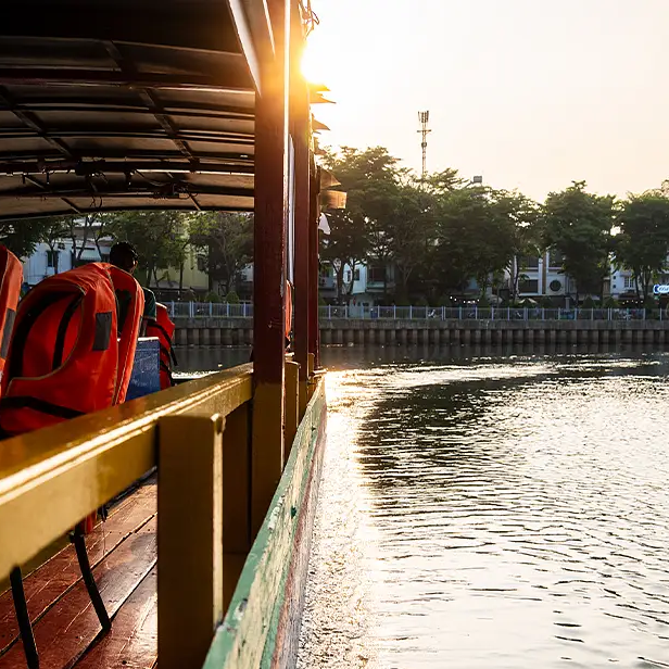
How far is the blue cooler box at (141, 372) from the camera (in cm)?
611.3
